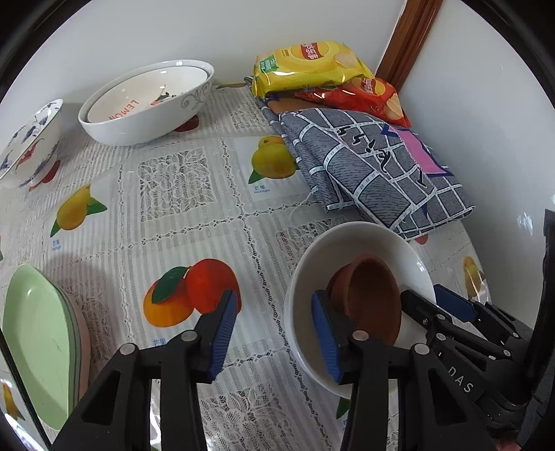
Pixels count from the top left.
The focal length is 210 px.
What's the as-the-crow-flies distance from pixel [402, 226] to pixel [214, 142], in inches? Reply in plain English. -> The segment joining pixel [402, 226] and pixel [214, 142] has a length of 9.2 in.
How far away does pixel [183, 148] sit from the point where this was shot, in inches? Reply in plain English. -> The range from the camera to pixel [183, 148] is 8.6 in.
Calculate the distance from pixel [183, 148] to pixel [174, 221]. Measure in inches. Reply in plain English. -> Taking depth into account, pixel [183, 148] and pixel [174, 221] are 3.9 in apart.
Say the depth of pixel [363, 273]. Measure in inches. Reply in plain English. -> In camera coordinates, pixel [363, 273] has a depth of 5.7 in.
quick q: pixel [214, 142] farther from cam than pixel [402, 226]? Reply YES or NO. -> YES
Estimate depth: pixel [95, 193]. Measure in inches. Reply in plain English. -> The image puts pixel [95, 193] at a depth of 6.8 in.
